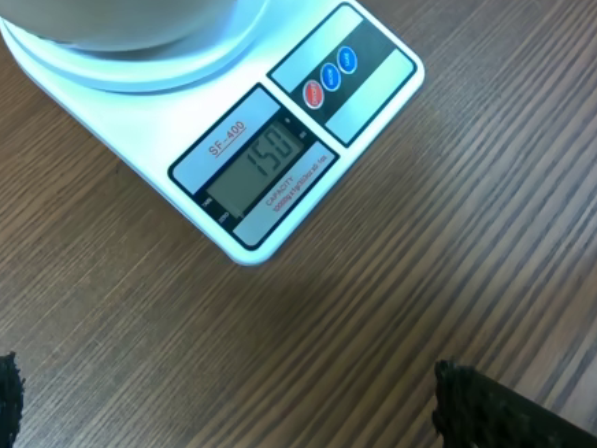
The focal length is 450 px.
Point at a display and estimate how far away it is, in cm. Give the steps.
Location: (271, 151)
Edges: (222, 205), (289, 132)
Apparent span = √((289 − 222)² + (205 − 132)²) = 99 px
Real span ≈ 5.0 cm
Depth = focal length × real span / apparent span = 450 × 5.0 / 99 = 22.7 cm
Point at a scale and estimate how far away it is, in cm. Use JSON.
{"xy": [241, 111], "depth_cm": 21.8}
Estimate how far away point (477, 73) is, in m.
0.260
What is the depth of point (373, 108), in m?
0.229
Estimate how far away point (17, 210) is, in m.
0.219
